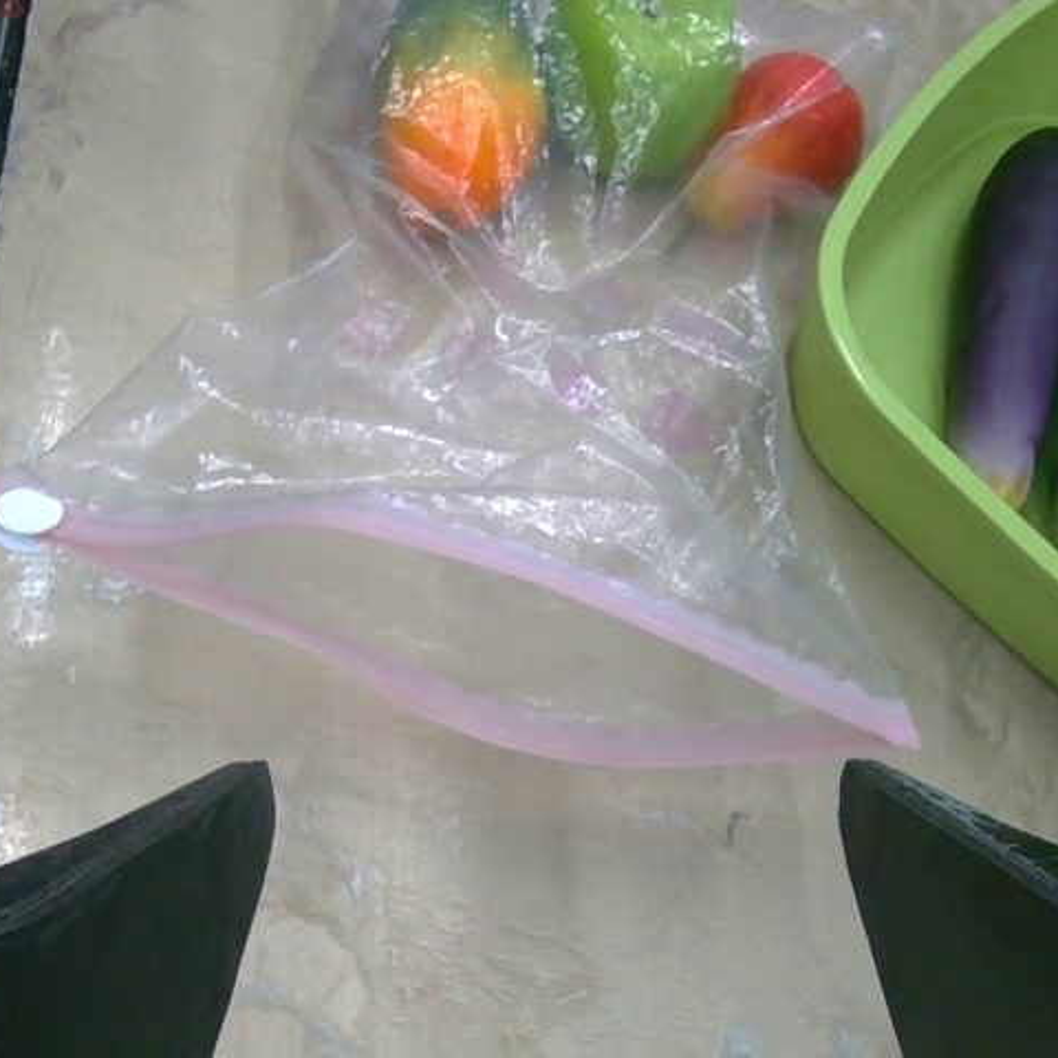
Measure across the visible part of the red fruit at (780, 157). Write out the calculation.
Real span ≈ 6.8 cm
Edges: (748, 226), (827, 61)
Span in the image = √((827 - 748)² + (226 - 61)²) = 183 px
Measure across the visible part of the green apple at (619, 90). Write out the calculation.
Real span ≈ 6.9 cm
Edges: (552, 90), (735, 90)
Span in the image = 735 - 552 = 183 px
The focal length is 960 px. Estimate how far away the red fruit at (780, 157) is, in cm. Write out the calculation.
Depth = focal length · real span / span in the image = 960 · 6.8 / 183 = 35.7 cm
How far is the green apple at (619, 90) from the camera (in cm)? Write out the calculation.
Depth = focal length · real span / span in the image = 960 · 6.9 / 183 = 36.2 cm
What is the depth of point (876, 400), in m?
0.296
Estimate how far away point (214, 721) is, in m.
0.300
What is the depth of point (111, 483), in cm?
24.8
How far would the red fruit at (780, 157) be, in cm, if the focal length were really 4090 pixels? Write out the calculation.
Depth = focal length · real span / span in the image = 4090 · 6.8 / 183 = 152.0 cm
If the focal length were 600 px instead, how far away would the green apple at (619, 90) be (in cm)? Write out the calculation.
Depth = focal length · real span / span in the image = 600 · 6.9 / 183 = 22.6 cm
